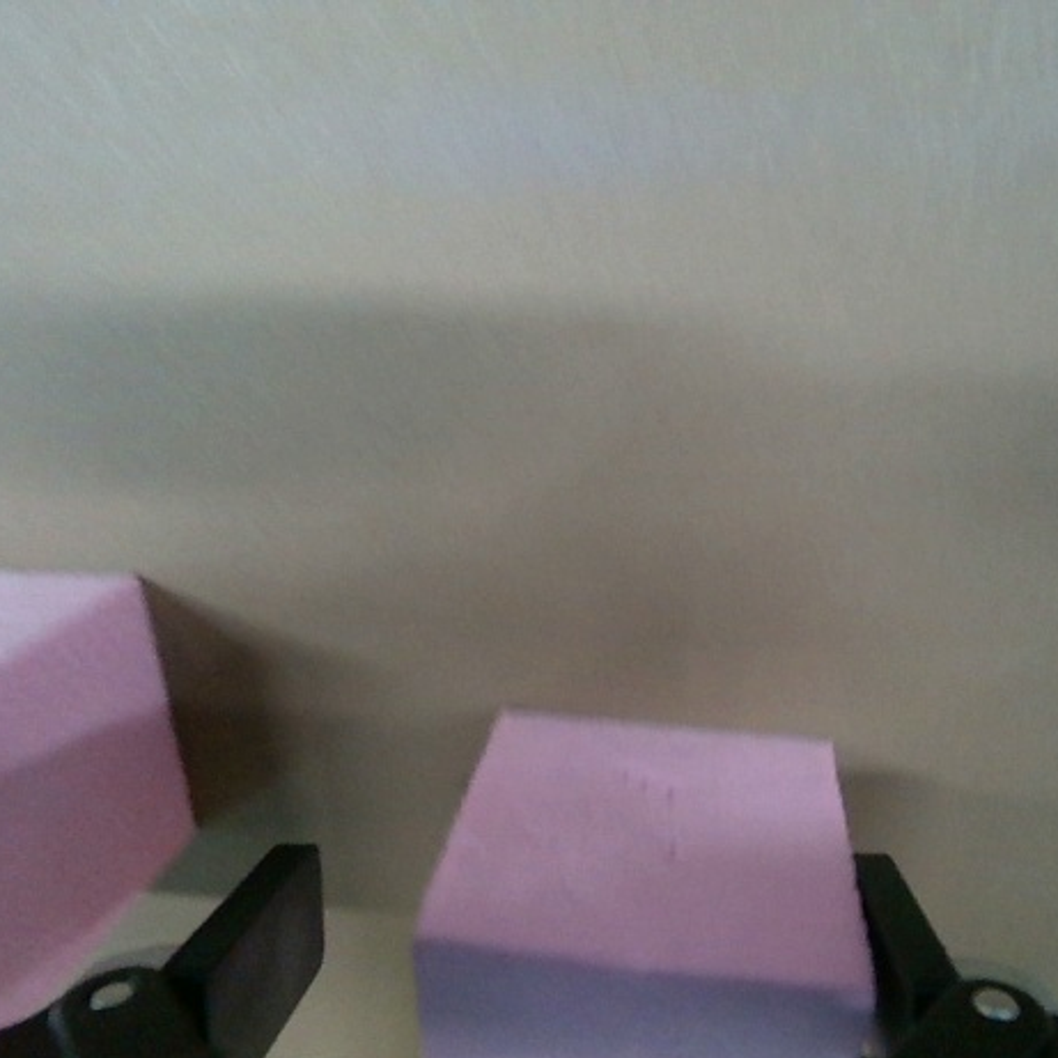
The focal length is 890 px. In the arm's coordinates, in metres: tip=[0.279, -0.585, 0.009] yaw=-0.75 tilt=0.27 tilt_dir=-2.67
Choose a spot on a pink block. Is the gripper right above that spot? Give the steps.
Pink block: at (44, 802)
Spot straight below the gripper: (584, 897)
Gap right in the picture ≈ -0.085 m
Gap up in the picture ≈ 0.030 m
Picture right, in the arm's axes = (cos(yaw), sin(yaw)) = (cos(-0.75), sin(-0.75)) = (0.732, -0.682)
Picture up, in the arm's axes = (-sin(yaw), cos(yaw)) = (0.682, 0.732)
Move = gap right · picture right + gap up · picture up = -0.085 · (0.732, -0.682) + 0.030 · (0.682, 0.732) = (-0.042, 0.080) m
Goal = tip + move = (0.279, -0.585) + (-0.042, 0.080) = (0.237, -0.505) m
Distance to move = √((-0.042)² + 0.080²) = 0.090 m
Lined up (within 0.02 m)? 0.090 ≥ 0.02, so no
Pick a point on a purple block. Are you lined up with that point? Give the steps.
Purple block: at (641, 919)
Spot straight below the gripper: (584, 897)
Gap right in the picture ≈ 0.014 m
Gap up in the picture ≈ 0.022 m (as if seen from straight overhead; perspective puts the point's pixel below the landing spot)
Picture right, in the arm's axes = (cos(yaw), sin(yaw)) = (cos(-0.75), sin(-0.75)) = (0.732, -0.682)
Picture up, in the arm's axes = (-sin(yaw), cos(yaw)) = (0.682, 0.732)
Move = gap right · picture right + gap up · picture up = 0.014 · (0.732, -0.682) + 0.022 · (0.682, 0.732) = (0.025, 0.007) m
Goal = tip + move = (0.279, -0.585) + (0.025, 0.007) = (0.304, -0.578) m
Distance to move = √(0.025² + 0.007²) = 0.026 m
Lined up (within 0.02 m)? 0.026 ≥ 0.02, so no
